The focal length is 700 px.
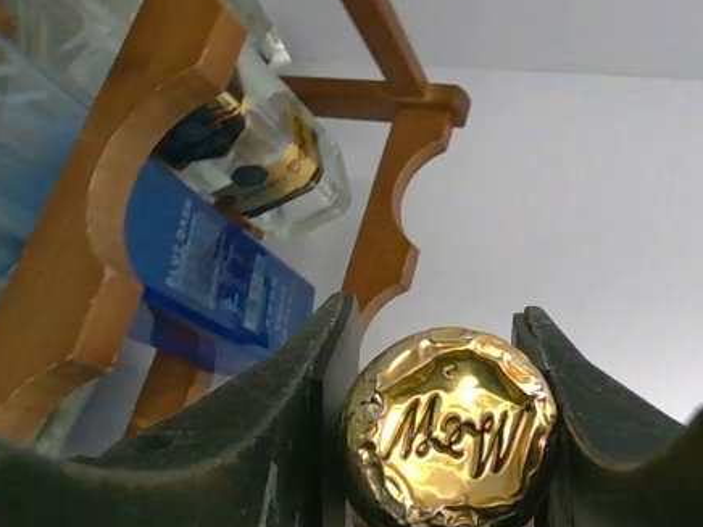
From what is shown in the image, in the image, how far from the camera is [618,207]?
1.769 ft

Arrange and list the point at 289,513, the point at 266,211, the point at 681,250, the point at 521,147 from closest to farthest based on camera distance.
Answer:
the point at 289,513, the point at 266,211, the point at 681,250, the point at 521,147

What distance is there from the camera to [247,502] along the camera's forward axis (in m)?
0.070

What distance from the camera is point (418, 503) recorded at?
0.092m

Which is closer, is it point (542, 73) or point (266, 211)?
point (266, 211)

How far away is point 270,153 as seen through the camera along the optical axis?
396 millimetres

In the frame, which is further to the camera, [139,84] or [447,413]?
[139,84]

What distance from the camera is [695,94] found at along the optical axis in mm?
566

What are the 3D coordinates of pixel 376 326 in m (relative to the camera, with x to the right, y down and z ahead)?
(0.022, 0.050, 0.564)

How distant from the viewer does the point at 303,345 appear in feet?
0.382

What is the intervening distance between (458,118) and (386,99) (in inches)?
1.93

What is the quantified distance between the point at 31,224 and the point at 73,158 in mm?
37

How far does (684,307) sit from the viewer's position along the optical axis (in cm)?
48.0

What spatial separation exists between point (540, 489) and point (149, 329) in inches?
12.22

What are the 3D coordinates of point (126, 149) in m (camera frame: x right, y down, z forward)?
(-0.071, -0.037, 0.240)

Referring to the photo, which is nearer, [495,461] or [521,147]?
[495,461]

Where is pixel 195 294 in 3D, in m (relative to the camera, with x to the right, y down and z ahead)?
(-0.071, 0.014, 0.344)

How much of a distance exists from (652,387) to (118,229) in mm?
374

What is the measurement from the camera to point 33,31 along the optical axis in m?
0.304

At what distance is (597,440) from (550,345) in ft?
0.126

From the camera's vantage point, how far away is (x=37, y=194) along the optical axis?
0.265 m

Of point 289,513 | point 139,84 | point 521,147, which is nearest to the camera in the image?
point 289,513

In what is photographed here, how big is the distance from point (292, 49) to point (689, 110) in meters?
0.392
